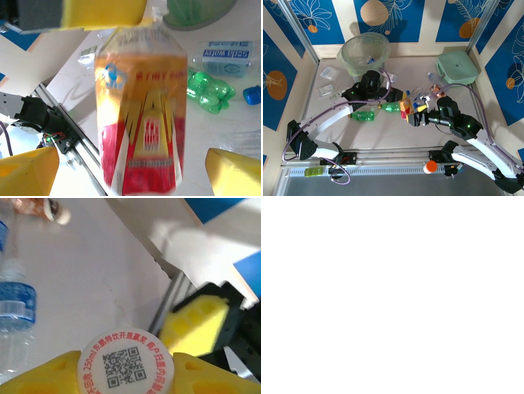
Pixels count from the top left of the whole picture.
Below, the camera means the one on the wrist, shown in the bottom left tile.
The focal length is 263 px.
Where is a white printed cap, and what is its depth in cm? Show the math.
Location: (125, 371)
Edge pixels: (77, 379), (173, 379)
Apparent size = 173 - 77 = 96 px
True size ~ 2.7 cm
Depth = focal length * true size / apparent size = 263 * 2.7 / 96 = 7.4 cm
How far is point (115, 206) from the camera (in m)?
0.654
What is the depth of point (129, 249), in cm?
60.4
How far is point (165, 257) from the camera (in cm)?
72.6
